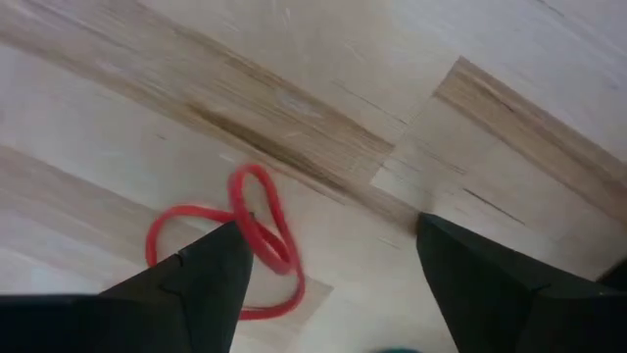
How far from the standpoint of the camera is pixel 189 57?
8.0cm

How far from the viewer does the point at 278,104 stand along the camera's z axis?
0.281ft

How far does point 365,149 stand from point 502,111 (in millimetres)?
38

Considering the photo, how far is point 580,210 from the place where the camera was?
100 mm

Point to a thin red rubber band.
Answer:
(257,235)

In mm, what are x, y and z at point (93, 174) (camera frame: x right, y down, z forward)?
(-67, -1, 96)

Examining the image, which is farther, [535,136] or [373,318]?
[373,318]

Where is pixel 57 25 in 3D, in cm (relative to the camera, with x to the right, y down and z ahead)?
(-6.3, -3.7, 7.7)

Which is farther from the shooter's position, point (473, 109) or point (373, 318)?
point (373, 318)

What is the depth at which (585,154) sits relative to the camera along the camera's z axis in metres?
0.091

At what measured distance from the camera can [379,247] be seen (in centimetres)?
10.8

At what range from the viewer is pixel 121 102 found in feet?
0.282

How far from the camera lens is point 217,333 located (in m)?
0.075

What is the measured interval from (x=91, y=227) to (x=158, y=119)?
1.92 inches

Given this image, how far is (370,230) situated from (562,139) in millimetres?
61

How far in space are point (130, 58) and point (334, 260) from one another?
0.085 metres

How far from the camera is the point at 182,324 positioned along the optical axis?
0.191 ft

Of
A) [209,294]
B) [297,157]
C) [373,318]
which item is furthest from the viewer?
[373,318]
